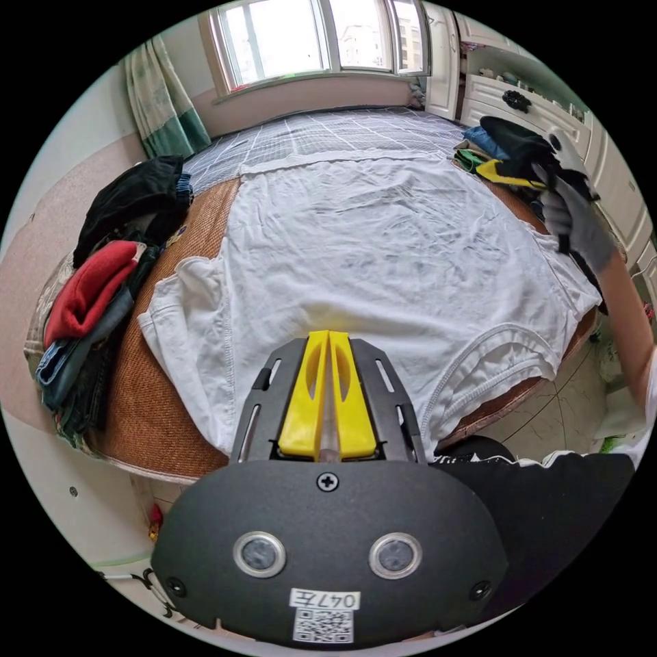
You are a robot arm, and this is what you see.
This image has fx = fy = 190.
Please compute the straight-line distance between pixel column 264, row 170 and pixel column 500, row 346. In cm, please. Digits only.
148.9
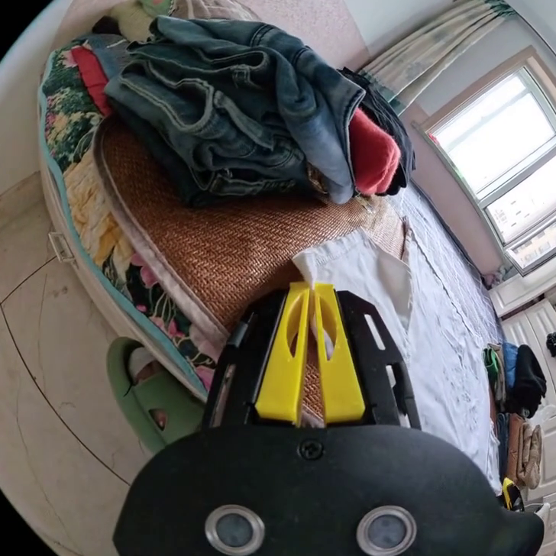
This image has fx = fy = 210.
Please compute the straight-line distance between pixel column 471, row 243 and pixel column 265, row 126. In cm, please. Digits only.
553.2
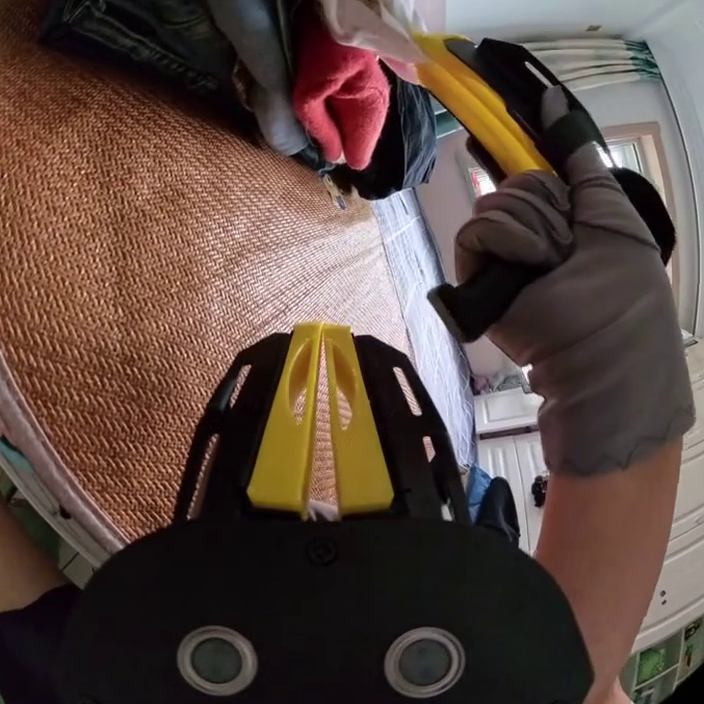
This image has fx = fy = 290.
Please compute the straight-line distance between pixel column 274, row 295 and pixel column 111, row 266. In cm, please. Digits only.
32.0
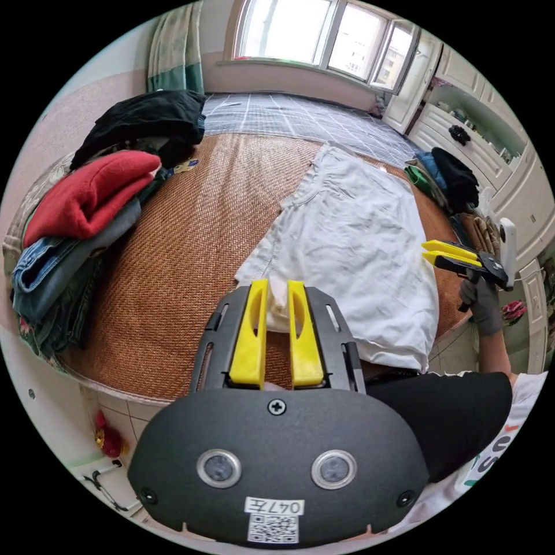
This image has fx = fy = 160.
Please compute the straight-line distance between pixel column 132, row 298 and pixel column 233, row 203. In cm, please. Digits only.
51.7
